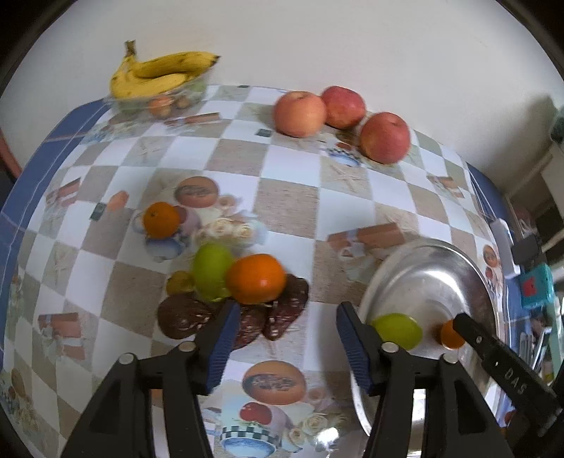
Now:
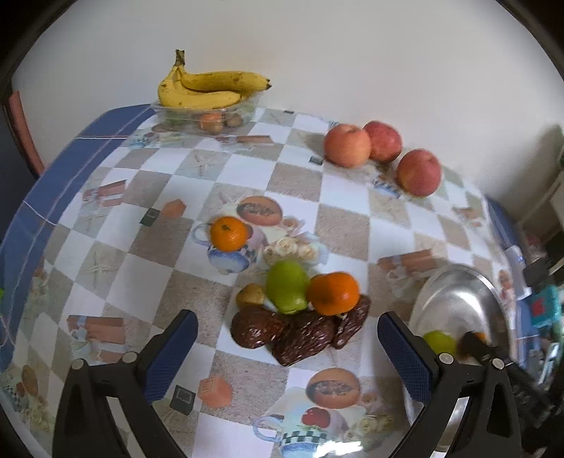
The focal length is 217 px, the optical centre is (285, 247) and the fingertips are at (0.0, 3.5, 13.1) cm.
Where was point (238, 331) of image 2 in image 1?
[164, 321]
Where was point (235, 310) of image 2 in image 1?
[164, 299]
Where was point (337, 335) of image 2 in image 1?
[269, 325]
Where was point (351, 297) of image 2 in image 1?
[272, 284]
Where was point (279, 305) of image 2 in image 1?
[202, 293]
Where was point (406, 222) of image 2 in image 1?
[365, 192]
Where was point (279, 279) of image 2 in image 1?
[200, 265]
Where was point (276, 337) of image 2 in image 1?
[201, 327]
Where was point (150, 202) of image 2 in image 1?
[99, 196]
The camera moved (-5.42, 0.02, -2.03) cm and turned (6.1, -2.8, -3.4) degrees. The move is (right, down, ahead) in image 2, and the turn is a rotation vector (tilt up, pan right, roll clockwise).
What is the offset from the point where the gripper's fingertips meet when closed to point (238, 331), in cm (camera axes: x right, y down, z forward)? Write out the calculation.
In image 1: (164, 321)
Lens distortion: too large to triangulate
Depth: about 15.7 cm
Right of the camera: about -3.7 cm
Down from the camera: about 6.5 cm
Offset = (right, down, depth) - fingertips = (-3.7, 6.5, 15.7) - (0.0, 3.5, 13.1) = (-3.7, 3.0, 2.6) cm
Between the fingers? no
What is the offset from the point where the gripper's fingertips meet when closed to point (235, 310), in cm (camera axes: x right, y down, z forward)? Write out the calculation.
In image 1: (164, 299)
Lens distortion: too large to triangulate
Depth: about 19.2 cm
Right of the camera: about -4.7 cm
Down from the camera: about 5.8 cm
Offset = (right, down, depth) - fingertips = (-4.7, 5.8, 19.2) - (0.0, 3.5, 13.1) = (-4.7, 2.3, 6.1) cm
Between the fingers? no
